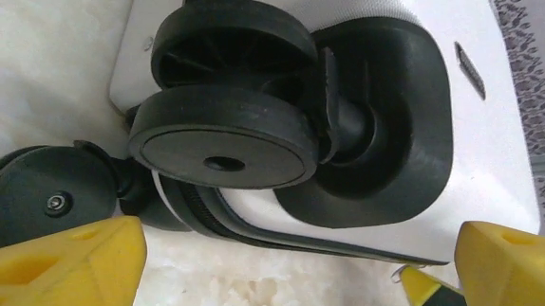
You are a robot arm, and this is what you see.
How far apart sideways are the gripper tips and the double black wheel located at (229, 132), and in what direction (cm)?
Something like 1.9 cm left.

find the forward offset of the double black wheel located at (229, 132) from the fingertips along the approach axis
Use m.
Around 0.015 m forward.

